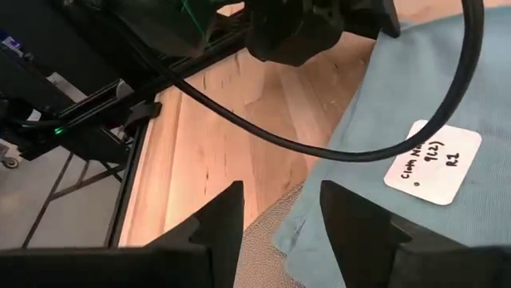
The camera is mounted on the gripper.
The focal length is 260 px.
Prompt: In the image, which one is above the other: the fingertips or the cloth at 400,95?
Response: the cloth at 400,95

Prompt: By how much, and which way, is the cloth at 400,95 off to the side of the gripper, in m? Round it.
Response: right: 0.10m

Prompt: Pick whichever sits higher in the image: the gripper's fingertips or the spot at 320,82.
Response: the spot at 320,82

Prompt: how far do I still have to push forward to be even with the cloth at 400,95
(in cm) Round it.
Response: approx. 10cm

